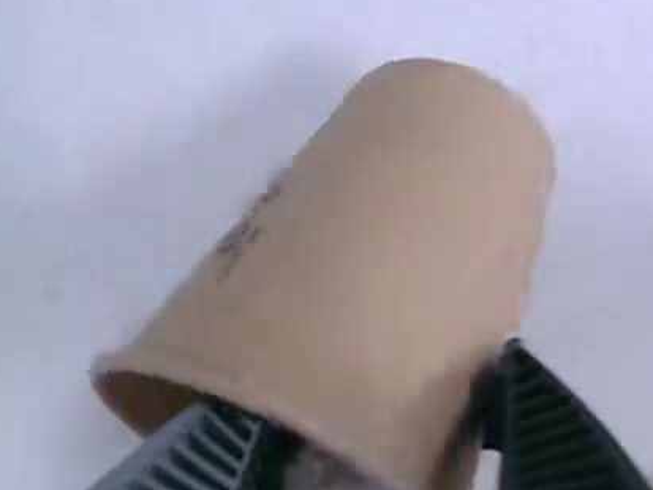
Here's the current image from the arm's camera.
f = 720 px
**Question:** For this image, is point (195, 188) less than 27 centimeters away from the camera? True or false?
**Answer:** True.

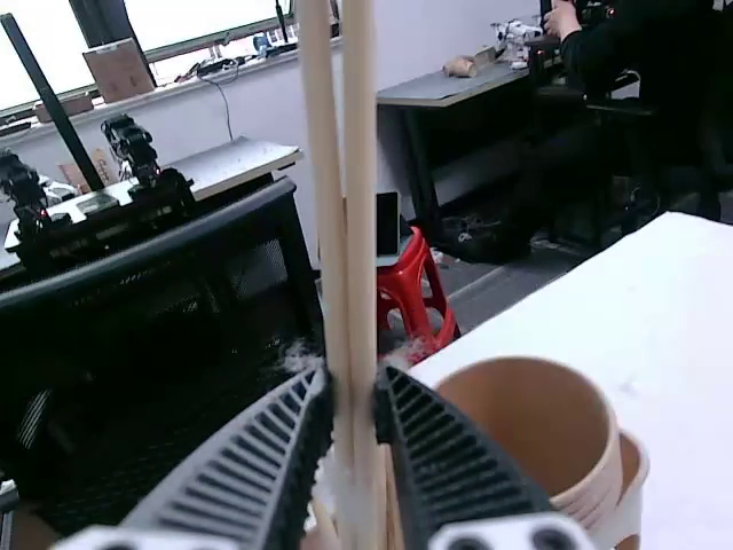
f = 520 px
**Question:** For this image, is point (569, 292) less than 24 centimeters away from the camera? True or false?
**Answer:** False.

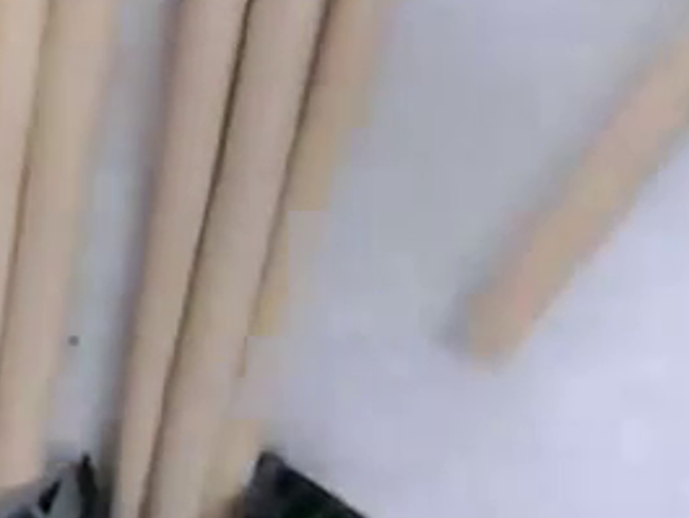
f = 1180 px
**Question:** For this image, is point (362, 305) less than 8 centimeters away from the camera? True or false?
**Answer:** False.

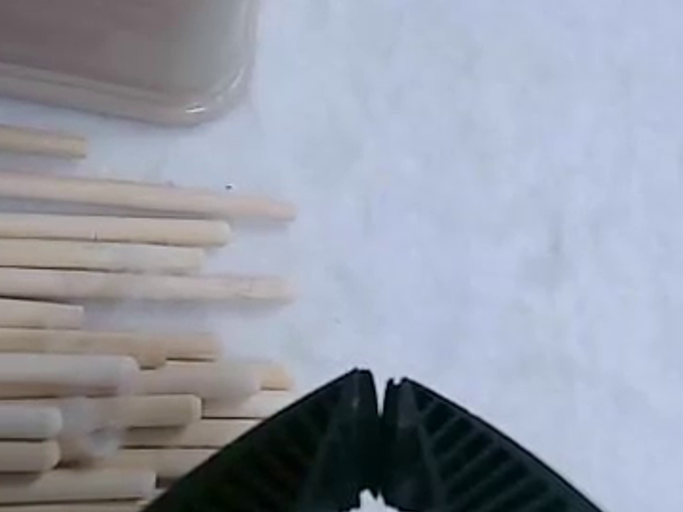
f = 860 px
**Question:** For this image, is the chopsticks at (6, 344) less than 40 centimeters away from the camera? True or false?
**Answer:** True.

